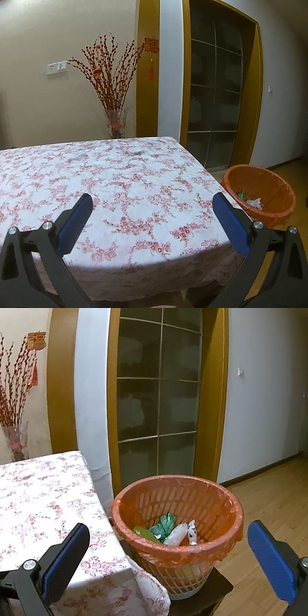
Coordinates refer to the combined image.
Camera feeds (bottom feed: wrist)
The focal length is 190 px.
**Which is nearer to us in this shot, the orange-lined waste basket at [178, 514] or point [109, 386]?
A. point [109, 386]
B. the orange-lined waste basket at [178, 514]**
B

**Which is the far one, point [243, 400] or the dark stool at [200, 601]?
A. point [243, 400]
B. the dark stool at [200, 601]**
A

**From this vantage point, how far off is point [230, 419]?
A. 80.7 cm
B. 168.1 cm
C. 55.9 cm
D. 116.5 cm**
B

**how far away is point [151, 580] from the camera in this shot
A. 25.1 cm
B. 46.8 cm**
A

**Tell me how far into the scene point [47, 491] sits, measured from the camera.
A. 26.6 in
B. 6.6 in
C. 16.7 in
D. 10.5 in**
C

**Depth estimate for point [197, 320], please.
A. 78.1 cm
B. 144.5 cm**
B

